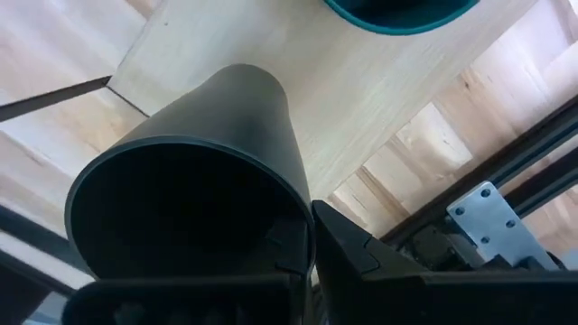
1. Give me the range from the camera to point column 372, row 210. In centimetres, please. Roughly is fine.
33 centimetres
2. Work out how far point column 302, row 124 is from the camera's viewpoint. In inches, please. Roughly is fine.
9 inches
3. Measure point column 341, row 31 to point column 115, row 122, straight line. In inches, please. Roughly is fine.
9 inches
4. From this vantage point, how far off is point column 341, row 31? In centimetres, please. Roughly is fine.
21 centimetres
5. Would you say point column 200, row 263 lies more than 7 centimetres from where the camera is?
yes
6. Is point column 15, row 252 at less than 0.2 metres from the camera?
no
